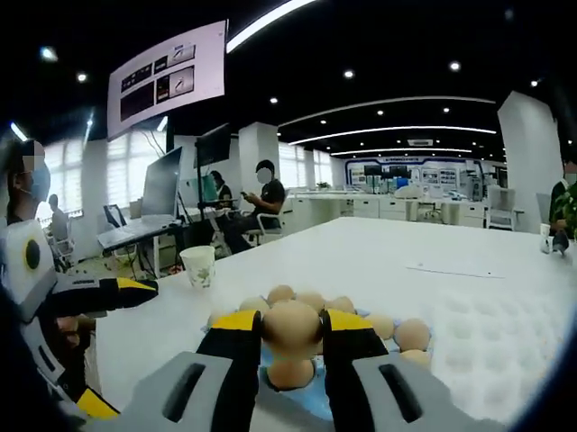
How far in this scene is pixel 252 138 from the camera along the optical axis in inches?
164.85

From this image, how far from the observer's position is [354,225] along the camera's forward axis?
880 millimetres

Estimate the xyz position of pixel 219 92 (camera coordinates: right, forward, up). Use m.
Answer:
(-0.230, 0.469, 0.419)

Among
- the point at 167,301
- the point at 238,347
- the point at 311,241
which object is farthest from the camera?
the point at 311,241

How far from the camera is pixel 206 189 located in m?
1.59

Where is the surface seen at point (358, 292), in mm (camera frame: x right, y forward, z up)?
(121, 316, -125)

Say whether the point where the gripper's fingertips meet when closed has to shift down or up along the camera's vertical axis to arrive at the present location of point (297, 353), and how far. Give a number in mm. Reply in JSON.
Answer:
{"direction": "down", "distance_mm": 18}

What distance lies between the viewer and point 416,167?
501.8 cm

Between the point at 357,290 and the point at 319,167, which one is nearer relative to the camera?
the point at 357,290

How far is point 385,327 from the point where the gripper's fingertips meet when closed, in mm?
104

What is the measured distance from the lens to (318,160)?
604.7cm

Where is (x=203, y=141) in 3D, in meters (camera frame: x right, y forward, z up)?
(-0.813, 1.500, 0.752)

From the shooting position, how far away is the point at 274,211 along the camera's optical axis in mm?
2151

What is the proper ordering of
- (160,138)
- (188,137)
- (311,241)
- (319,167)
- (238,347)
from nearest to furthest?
(238,347), (311,241), (160,138), (188,137), (319,167)

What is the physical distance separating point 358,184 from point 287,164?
2.40m

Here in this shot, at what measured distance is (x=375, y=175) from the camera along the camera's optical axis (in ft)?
17.38

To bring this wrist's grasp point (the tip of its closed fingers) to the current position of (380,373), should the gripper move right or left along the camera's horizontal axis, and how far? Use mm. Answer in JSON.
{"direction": "right", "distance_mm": 19}

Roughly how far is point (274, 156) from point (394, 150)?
3.89 m

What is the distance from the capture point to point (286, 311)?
3.98 inches

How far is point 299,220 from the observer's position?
3.44 metres

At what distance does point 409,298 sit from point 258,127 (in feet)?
15.33

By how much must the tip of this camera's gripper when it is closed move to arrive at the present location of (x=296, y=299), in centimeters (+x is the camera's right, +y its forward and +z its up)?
(-0.6, 10.8, -4.4)

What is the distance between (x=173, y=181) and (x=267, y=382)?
0.58m

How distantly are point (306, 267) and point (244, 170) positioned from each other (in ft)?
14.57

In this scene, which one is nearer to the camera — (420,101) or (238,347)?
(238,347)

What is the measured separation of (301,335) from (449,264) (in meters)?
0.47

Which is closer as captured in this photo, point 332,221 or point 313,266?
point 313,266
